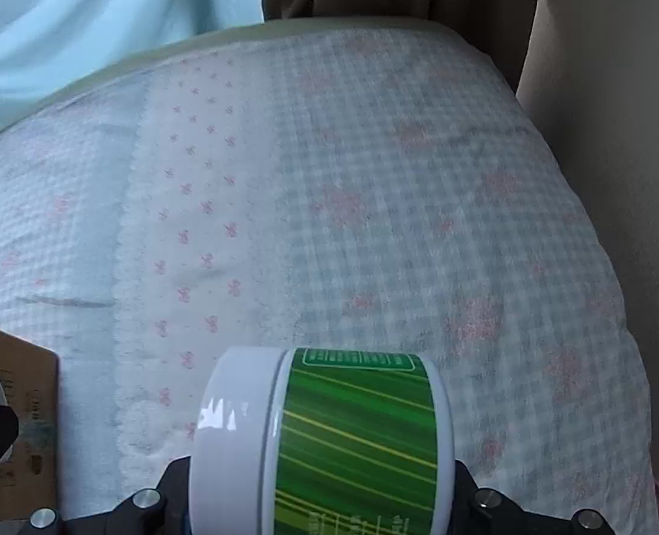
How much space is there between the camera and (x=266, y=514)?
0.057m

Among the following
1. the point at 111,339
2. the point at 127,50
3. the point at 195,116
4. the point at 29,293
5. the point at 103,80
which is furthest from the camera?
the point at 127,50

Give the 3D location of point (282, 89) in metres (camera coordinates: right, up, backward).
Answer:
(-0.056, 0.230, -0.429)

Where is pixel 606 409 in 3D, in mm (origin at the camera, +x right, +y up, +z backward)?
(255, -112, -245)

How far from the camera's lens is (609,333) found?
0.277 meters

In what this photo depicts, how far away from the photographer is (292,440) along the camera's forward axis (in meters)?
0.063

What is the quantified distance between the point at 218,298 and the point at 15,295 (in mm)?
279

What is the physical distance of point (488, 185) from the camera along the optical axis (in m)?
0.352

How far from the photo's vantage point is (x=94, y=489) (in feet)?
0.770

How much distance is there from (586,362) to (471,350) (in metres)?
0.119

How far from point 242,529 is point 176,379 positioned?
0.827ft

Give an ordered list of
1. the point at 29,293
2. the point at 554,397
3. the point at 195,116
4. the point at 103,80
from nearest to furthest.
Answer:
1. the point at 554,397
2. the point at 29,293
3. the point at 195,116
4. the point at 103,80

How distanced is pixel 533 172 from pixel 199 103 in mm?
417

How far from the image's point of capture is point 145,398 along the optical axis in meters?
0.273

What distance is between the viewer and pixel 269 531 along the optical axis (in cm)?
5.7

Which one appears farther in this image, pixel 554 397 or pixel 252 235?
pixel 252 235

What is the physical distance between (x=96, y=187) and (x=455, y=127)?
16.95 inches

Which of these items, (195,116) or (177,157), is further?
(195,116)

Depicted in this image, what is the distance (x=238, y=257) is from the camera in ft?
1.067

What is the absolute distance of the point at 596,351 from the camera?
26.9 centimetres

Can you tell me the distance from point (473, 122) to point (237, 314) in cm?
34.7

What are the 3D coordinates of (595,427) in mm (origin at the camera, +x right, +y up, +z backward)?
(238, -126, -238)
